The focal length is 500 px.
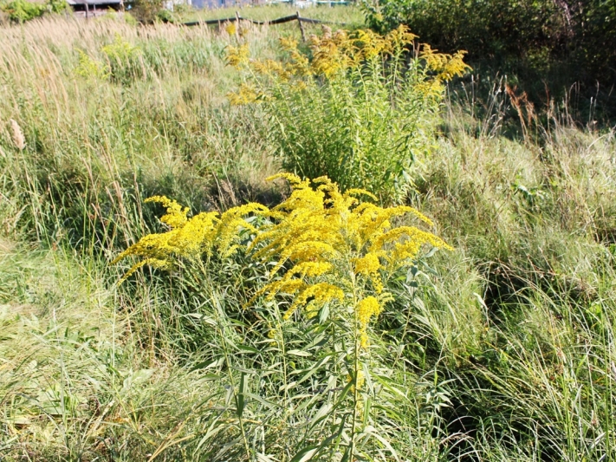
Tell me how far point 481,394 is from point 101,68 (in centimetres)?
608

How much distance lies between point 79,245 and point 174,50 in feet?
17.9

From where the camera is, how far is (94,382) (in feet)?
7.70

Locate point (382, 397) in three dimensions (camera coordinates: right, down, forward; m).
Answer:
(0.31, 0.69, 2.08)

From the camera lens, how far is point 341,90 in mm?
3752

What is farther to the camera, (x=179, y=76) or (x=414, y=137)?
(x=179, y=76)

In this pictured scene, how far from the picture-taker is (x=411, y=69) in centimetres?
406

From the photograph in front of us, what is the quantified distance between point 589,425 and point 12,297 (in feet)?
10.4

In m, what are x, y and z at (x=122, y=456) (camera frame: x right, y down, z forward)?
(-0.74, 0.90, 1.98)

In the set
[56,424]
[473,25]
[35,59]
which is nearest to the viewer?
[56,424]

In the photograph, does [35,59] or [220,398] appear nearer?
[220,398]

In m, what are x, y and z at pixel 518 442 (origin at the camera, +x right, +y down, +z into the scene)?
(0.96, 0.96, 2.30)

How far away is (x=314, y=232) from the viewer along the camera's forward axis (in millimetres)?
1568

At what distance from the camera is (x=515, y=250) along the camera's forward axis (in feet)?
11.1

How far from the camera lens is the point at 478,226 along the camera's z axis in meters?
3.78

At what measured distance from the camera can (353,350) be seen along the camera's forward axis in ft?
5.97

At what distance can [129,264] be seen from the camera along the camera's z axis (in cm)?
351

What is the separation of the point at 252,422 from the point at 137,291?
1.56 m

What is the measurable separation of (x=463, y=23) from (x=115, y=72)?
5468 millimetres

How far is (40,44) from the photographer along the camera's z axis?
27.3 feet

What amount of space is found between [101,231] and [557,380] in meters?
3.17

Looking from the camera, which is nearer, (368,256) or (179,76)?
(368,256)

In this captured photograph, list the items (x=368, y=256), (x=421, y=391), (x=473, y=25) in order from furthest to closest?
(x=473, y=25) > (x=421, y=391) > (x=368, y=256)
